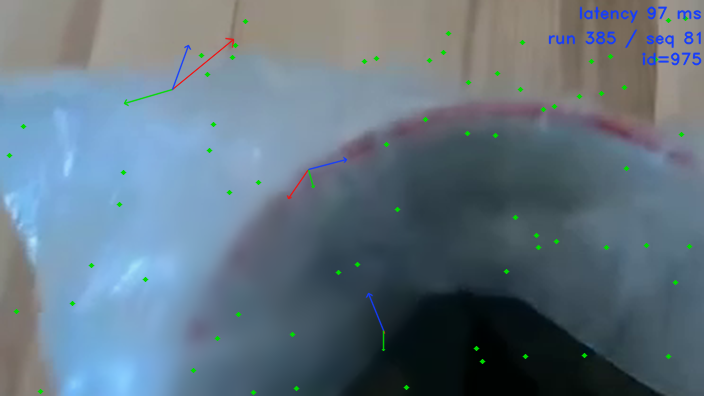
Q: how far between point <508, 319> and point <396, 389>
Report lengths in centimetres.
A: I get 2.5 centimeters.
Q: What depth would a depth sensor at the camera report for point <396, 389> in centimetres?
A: About 6.5 centimeters from the camera.
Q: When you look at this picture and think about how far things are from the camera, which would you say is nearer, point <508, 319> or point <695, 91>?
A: Point <508, 319>.
